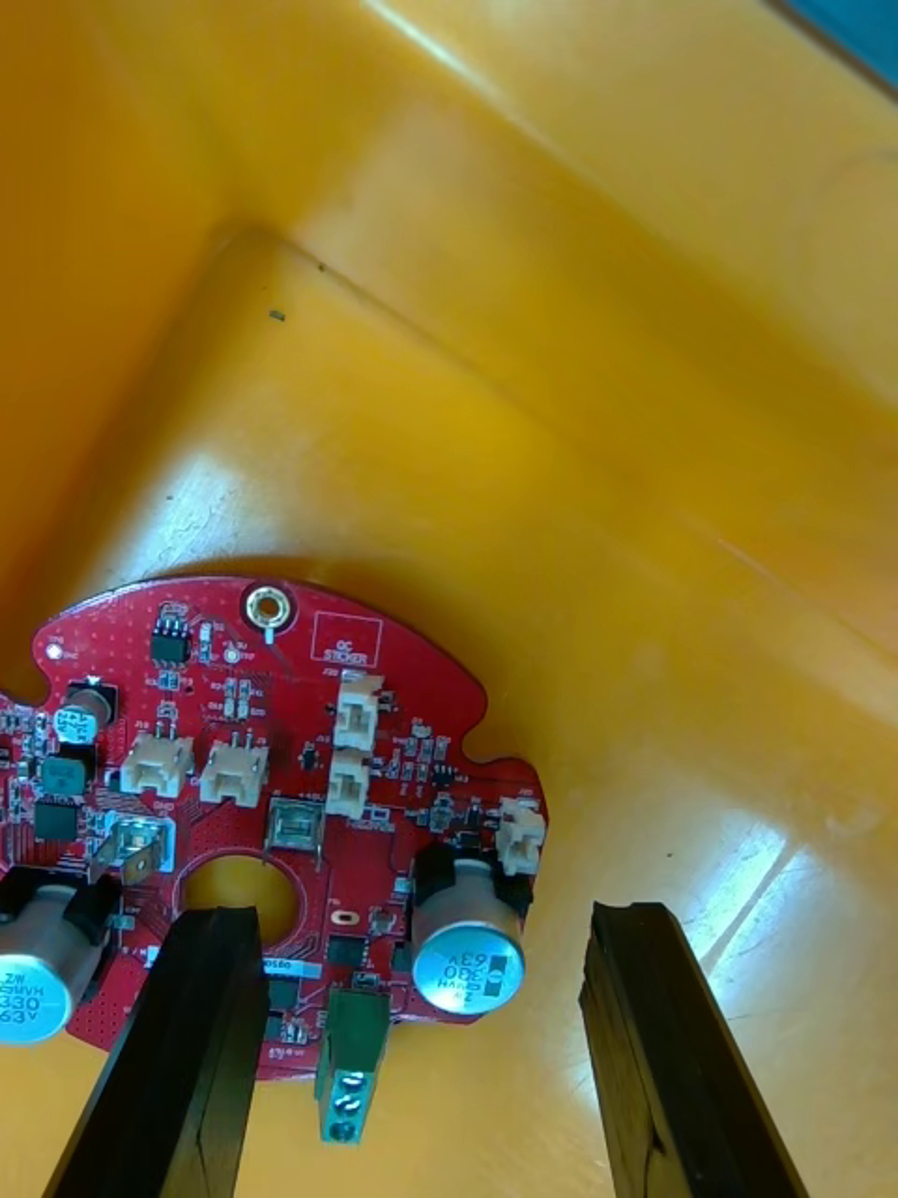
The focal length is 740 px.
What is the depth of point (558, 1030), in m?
0.13
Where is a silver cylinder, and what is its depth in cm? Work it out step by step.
Pixel: (466, 946)
Endpoints: (412, 936), (519, 936)
Size in the image = 519 - 412 = 107 px
True size ≈ 1.5 cm
Depth = focal length × true size / size in the image = 740 × 1.5 / 107 = 10.4 cm
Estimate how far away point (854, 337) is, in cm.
5.4
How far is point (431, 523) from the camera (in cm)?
11.6
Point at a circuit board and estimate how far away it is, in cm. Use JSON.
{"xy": [219, 717], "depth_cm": 10.6}
